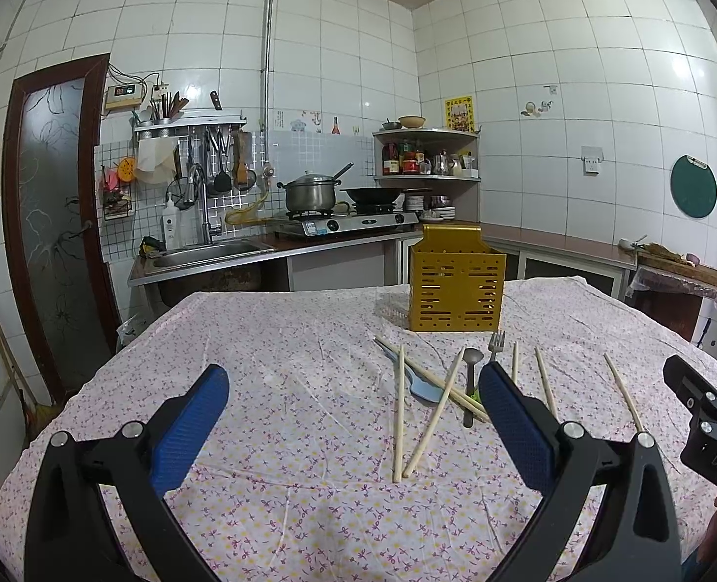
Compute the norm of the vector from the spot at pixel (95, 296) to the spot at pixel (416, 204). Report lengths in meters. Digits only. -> 2.111
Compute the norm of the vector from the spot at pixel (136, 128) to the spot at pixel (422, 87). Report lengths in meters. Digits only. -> 2.097
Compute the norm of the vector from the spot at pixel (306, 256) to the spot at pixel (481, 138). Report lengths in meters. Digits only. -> 1.535
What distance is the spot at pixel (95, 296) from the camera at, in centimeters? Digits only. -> 111.2
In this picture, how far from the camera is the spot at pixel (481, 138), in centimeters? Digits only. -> 180.8
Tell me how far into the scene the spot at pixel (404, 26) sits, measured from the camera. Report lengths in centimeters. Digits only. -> 181.7
